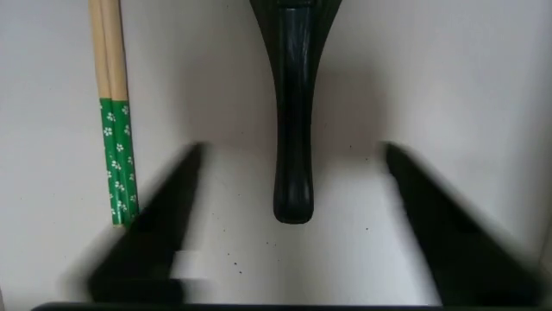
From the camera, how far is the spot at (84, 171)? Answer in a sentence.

The distance between the lens and the spot at (84, 171) is 0.167 m.

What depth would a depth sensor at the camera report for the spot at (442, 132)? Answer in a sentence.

The depth at the spot at (442, 132) is 0.155 m.

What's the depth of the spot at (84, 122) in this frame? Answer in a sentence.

In this image, the depth of the spot at (84, 122) is roughly 0.162 m.

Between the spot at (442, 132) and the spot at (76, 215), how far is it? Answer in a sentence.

As the crow flies, the spot at (76, 215) to the spot at (442, 132) is 0.221 m.

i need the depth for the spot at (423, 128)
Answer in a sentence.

The photo places the spot at (423, 128) at a depth of 0.154 m.

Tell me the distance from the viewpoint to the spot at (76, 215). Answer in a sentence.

The camera sees the spot at (76, 215) at a depth of 0.173 m.

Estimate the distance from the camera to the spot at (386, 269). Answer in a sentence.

The spot at (386, 269) has a depth from the camera of 0.171 m.

